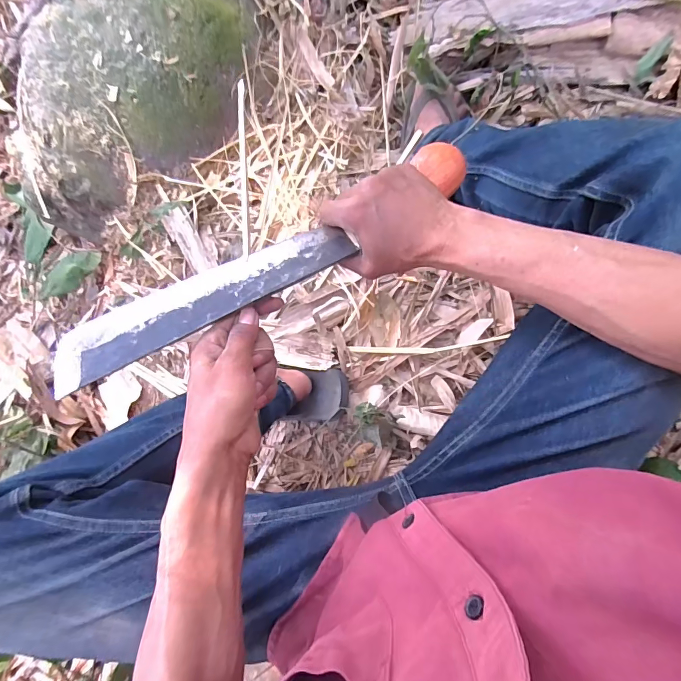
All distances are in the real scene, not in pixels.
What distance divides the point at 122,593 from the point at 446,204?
1.335 feet

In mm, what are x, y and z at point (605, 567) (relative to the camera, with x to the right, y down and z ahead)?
(110, 94, 164)

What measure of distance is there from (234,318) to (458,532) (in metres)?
0.219

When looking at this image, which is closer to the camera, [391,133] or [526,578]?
[526,578]

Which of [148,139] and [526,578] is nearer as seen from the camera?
[526,578]

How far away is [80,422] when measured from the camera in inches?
32.87

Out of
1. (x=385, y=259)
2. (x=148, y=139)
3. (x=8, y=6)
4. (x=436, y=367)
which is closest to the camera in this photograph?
(x=385, y=259)

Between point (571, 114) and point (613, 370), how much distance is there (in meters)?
0.468

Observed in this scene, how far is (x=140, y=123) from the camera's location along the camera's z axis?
67.8cm

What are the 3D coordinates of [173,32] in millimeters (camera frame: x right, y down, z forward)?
(-272, -500, 642)

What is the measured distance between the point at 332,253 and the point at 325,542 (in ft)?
0.827

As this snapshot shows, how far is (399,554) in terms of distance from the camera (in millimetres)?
263

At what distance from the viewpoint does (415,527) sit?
0.877 ft

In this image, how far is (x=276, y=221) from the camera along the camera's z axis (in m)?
0.696

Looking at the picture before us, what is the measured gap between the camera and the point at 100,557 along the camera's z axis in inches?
12.61

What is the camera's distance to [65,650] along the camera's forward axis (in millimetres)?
305

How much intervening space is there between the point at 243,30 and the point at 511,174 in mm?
553

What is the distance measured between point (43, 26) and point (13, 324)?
0.581m

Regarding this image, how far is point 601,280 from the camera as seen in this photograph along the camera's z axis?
0.258 metres

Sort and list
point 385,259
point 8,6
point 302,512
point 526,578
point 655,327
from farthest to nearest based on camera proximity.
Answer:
point 8,6
point 302,512
point 385,259
point 655,327
point 526,578

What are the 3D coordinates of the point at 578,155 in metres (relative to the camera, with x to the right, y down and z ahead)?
(0.231, -0.180, 0.385)

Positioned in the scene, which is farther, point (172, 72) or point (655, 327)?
point (172, 72)

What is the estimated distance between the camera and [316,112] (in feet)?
2.311
